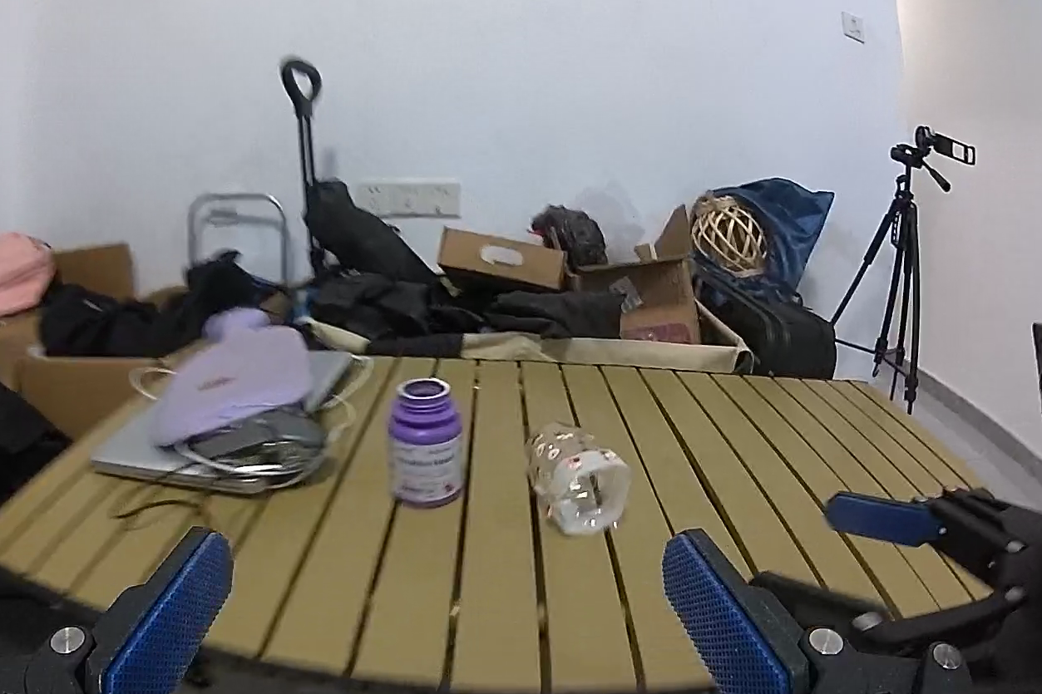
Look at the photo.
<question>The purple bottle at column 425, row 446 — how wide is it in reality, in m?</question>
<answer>about 0.062 m</answer>
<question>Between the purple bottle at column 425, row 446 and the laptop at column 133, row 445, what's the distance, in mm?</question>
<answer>about 318 mm</answer>
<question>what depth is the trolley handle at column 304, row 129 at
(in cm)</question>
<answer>about 92.4 cm</answer>
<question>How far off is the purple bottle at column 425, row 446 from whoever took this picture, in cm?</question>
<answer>about 40.4 cm</answer>
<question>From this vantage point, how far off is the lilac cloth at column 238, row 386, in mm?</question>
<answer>about 509 mm</answer>
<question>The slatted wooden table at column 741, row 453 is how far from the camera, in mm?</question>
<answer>about 500 mm</answer>
